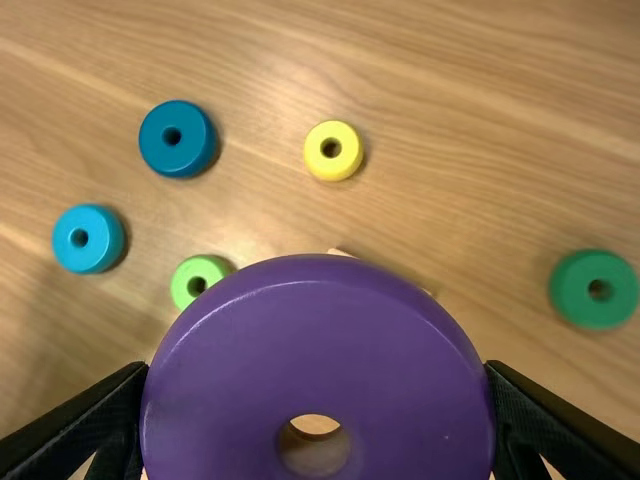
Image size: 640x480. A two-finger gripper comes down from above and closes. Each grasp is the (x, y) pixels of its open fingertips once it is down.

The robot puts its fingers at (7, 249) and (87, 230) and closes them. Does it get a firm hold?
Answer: No

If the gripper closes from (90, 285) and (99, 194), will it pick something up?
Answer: Yes

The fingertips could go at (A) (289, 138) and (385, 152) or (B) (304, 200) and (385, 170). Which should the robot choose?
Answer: A

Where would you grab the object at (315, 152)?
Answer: [[294, 170], [374, 140]]

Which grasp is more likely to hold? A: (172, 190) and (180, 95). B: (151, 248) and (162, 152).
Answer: A

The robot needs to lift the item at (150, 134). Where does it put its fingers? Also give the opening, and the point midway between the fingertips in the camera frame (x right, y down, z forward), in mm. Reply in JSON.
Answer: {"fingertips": [[155, 185], [208, 99]], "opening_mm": 88, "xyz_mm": [-116, -87, 340]}

